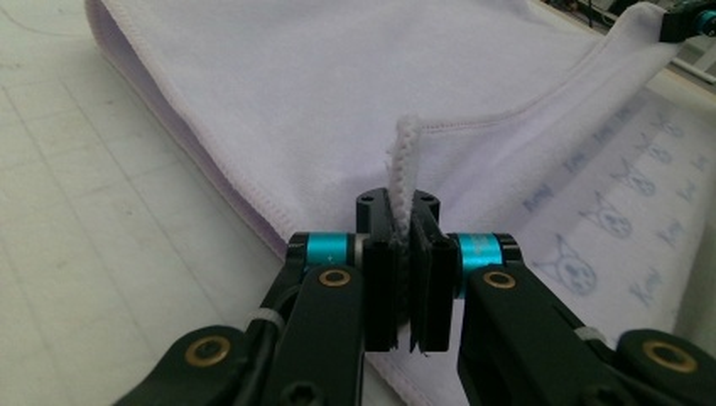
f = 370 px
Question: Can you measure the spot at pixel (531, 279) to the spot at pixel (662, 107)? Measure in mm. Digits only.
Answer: 349

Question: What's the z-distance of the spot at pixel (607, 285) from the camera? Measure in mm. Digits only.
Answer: 164

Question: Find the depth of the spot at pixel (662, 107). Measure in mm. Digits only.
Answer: 315

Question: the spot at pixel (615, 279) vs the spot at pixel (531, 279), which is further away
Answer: spot at pixel (615, 279)

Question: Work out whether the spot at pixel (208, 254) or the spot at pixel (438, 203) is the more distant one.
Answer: spot at pixel (208, 254)

